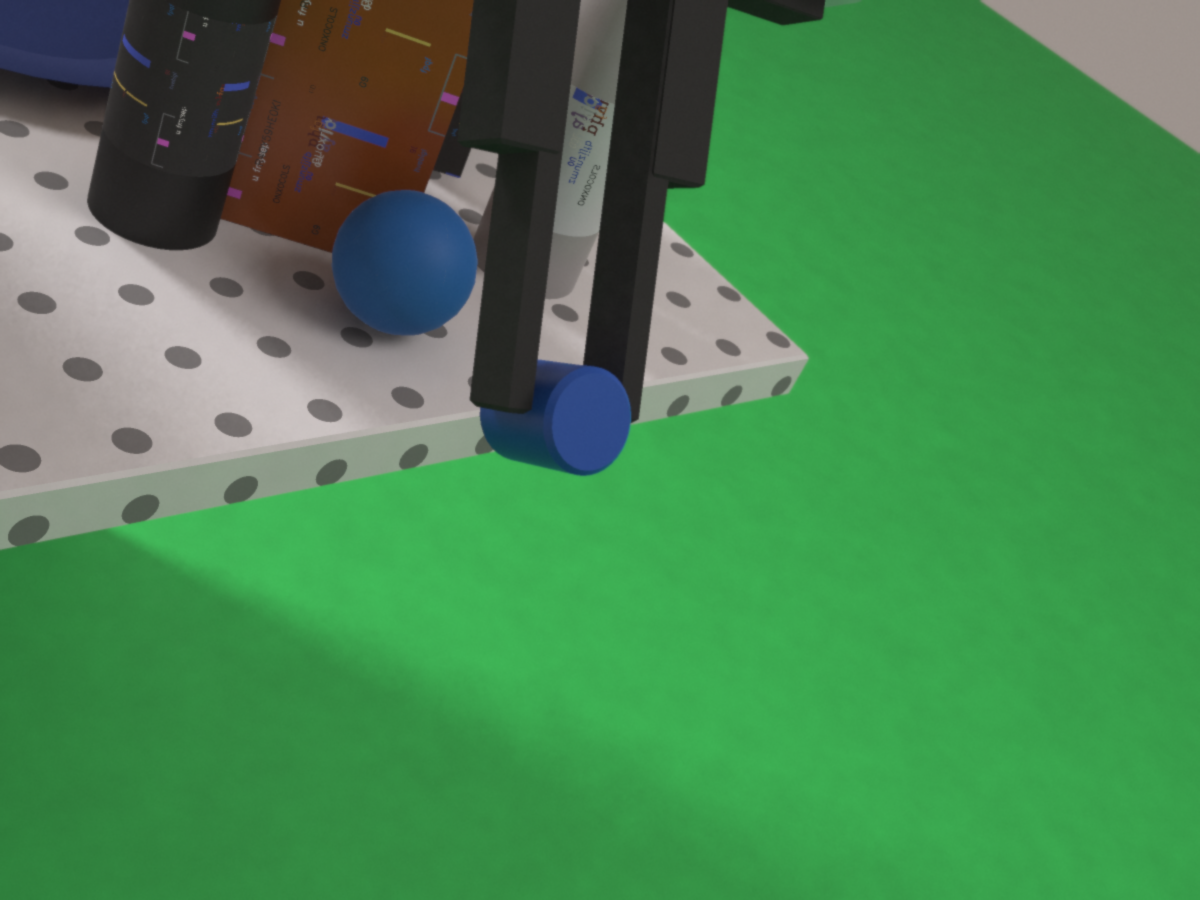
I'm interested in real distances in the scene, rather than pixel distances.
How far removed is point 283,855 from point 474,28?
46.87 inches

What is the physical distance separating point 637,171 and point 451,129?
1.597 ft

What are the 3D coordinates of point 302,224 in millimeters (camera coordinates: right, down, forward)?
(-145, -110, 708)

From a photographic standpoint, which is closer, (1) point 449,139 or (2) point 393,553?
(1) point 449,139

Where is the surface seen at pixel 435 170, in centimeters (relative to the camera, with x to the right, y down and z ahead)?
(-9.4, -15.9, 83.0)

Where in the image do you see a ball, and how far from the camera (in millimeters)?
(404,262), 640 millimeters

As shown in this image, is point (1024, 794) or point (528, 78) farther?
point (1024, 794)

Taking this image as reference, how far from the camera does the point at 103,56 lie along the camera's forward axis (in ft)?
2.544

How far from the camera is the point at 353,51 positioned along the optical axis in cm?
65.7

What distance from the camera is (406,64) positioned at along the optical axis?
66.2 centimetres

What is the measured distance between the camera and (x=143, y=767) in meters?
1.400

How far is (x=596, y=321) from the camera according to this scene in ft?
1.180

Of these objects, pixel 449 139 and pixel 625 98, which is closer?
pixel 625 98

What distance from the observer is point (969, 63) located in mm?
4548

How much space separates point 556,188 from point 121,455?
0.938ft

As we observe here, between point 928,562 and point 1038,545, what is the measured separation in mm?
278

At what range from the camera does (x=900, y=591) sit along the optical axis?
2.134 meters

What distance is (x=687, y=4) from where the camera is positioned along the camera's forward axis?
1.138 feet
